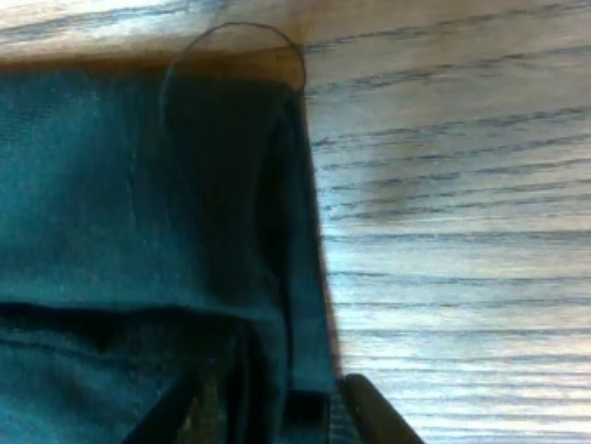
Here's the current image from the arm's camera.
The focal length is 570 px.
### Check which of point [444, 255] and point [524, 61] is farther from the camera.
point [444, 255]

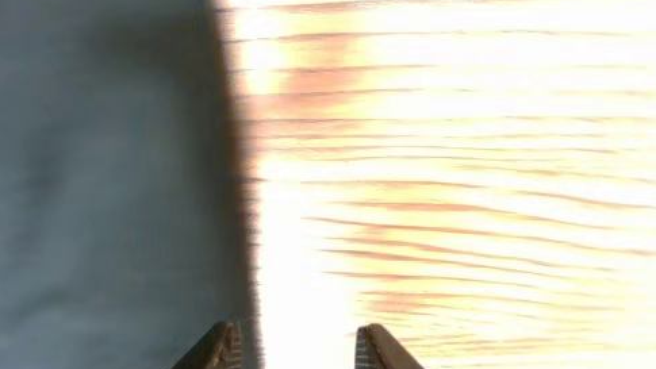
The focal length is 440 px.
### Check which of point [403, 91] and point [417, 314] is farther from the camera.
point [417, 314]

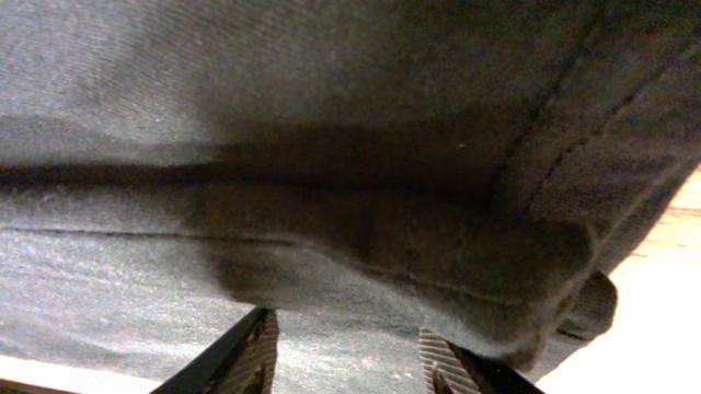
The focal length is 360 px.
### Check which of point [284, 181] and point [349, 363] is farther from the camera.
point [349, 363]

